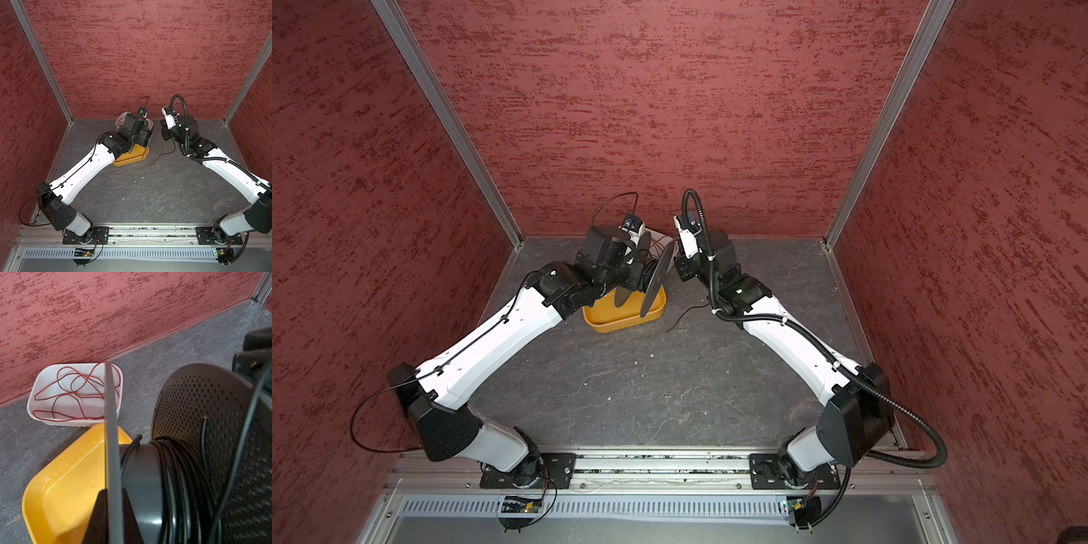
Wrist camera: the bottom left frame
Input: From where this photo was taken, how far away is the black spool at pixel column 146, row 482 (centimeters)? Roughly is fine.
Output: Maybe 11 centimeters.
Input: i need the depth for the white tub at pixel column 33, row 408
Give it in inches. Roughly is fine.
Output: The white tub at pixel column 33, row 408 sits about 16 inches away.
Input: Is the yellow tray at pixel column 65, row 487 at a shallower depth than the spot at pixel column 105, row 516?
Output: no
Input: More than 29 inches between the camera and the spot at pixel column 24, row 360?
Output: no
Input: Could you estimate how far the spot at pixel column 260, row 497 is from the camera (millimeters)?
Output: It's about 86 millimeters away.
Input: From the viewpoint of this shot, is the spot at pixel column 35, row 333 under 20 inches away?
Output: yes
